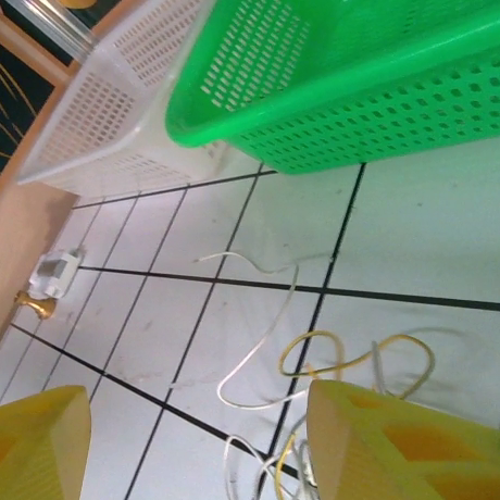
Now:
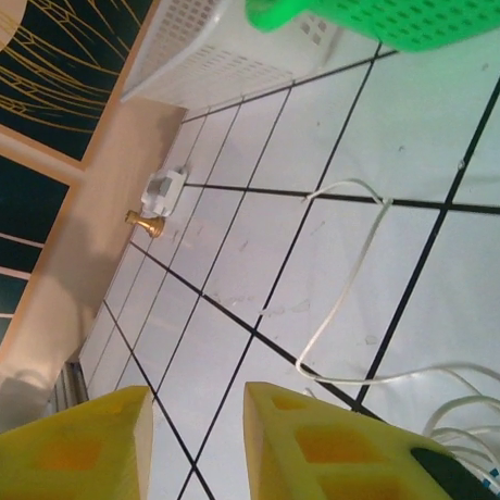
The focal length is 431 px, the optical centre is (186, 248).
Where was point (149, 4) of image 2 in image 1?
[45, 98]
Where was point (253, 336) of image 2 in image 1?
[164, 409]
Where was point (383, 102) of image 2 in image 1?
[267, 209]
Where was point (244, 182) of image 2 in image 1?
[144, 267]
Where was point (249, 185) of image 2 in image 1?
[150, 270]
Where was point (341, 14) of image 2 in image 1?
[243, 142]
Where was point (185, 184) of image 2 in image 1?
[79, 267]
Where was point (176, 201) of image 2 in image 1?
[70, 283]
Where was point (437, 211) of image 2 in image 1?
[318, 294]
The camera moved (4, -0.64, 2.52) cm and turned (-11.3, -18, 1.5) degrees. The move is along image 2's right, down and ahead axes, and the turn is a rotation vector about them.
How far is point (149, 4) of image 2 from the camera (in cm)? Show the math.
Match in image 1: (45, 98)
Lens distortion: small
Corrected for the turn = (45, 98) rotated by (11.3, 18, -1.5) degrees = (174, 8)
Shift in x = 174 - 149 = 25 px
Pixels from centre = 174 - 186 = -12 px
Depth = (focal length × move right - pixels from centre × move ahead) / shift = (431 × 4 - (-12) × 2.52) / 25 = (1724 - (-30.24)) / 25 = 1754.24 / 25 = 70.2 cm
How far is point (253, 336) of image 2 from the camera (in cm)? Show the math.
Match in image 1: (164, 409)
Lens distortion: small
Corrected for the turn = (164, 409) rotated by (11.3, 18, -1.5) degrees = (303, 320)
Shift in x = 303 - 253 = 50 px
Pixels from centre = 303 - 186 = 117 px
Depth = (focal length × move right - pixels from centre × move ahead) / shift = (431 × 4 - 117 × 2.52) / 50 = (1724 - 294.84) / 50 = 1429.16 / 50 = 28.6 cm
